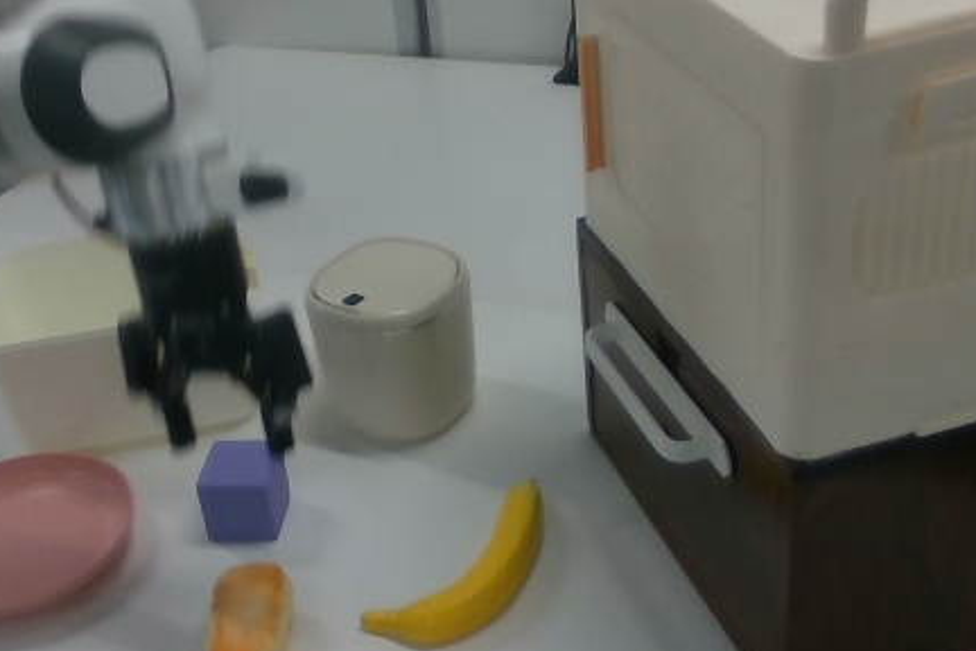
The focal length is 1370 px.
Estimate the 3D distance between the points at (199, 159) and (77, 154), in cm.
10.0
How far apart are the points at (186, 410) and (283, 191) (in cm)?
18.8
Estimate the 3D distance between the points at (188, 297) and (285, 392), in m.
0.09
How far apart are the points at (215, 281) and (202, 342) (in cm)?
4.5
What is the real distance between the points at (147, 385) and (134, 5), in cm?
27.5
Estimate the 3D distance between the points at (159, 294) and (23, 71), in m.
0.19
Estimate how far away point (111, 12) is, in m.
0.81
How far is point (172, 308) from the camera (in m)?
0.89
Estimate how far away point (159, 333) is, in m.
0.94
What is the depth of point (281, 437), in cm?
92.0
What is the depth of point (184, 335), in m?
0.93
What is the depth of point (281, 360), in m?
0.89
